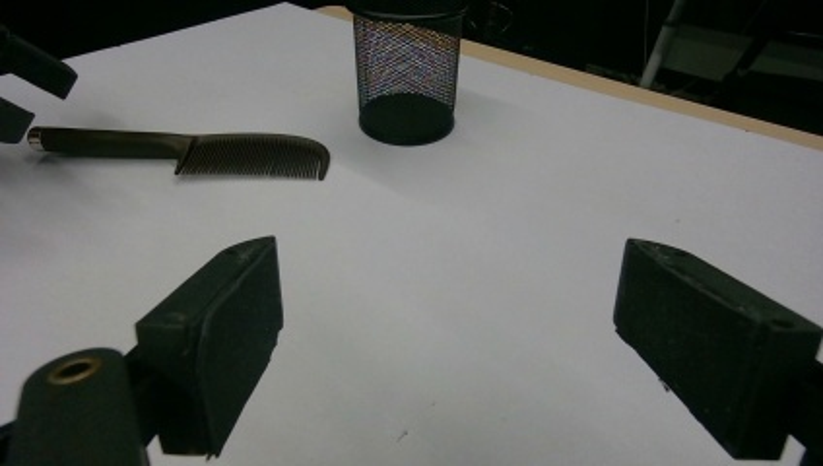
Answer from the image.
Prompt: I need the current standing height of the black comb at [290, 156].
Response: Roughly 0.7 inches.

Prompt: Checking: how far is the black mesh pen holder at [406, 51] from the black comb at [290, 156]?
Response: Roughly 4.5 inches.

